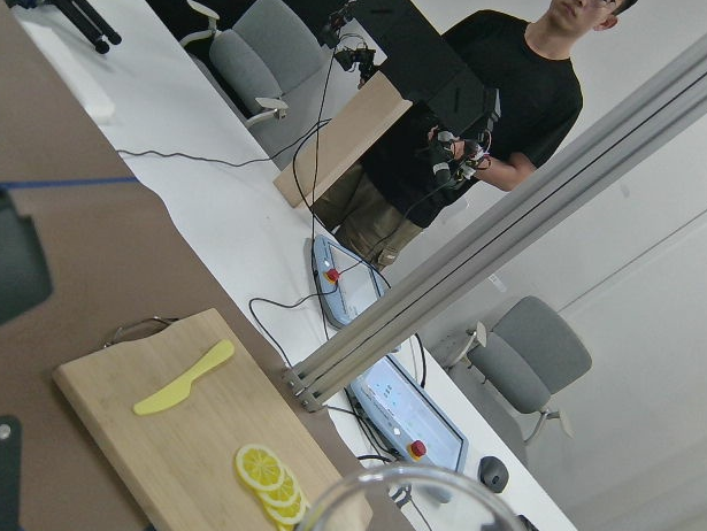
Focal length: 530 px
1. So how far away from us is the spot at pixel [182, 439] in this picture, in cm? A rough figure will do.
54 cm
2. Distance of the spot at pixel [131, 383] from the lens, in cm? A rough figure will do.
54 cm
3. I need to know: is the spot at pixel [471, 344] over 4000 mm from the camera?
no
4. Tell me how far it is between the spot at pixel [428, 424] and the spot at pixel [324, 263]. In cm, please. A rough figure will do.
42 cm
